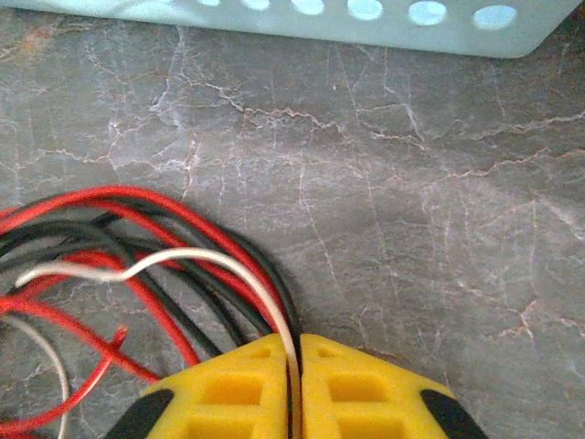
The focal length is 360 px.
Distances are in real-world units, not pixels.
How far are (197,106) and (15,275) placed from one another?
93mm

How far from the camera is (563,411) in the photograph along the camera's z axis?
92 mm

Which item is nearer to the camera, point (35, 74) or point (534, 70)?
point (534, 70)

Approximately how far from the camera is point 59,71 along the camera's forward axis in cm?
13.3

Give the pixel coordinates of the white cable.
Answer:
(214, 255)

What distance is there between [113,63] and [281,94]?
0.065 m

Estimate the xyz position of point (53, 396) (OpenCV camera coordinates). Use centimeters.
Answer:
(-8.5, 6.3, 12.5)

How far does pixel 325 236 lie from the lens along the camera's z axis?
0.108 metres

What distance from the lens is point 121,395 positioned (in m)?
0.119

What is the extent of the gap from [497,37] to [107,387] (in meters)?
0.156

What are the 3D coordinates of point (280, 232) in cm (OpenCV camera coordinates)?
(-0.5, 0.5, 11.1)

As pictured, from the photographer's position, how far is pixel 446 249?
0.100 m

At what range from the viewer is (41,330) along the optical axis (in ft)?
0.418

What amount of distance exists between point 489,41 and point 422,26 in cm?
1.8

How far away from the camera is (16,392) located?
12.8cm

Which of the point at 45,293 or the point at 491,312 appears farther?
the point at 45,293

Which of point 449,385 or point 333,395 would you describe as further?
point 449,385

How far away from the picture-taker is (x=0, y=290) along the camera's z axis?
0.433 ft
